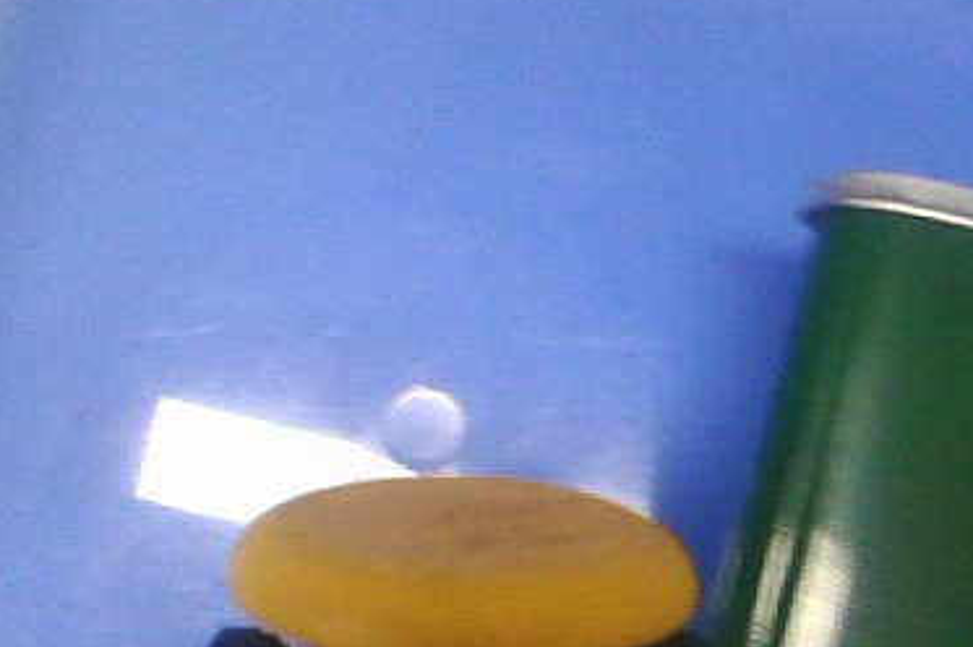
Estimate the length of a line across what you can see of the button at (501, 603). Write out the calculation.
Actual size ≈ 3.9 cm
Opposite edges: (241, 603), (692, 603)
Size in pixels = 692 − 241 = 451 px
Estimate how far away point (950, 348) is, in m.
0.182
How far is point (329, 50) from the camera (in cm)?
26.0
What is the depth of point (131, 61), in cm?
26.1
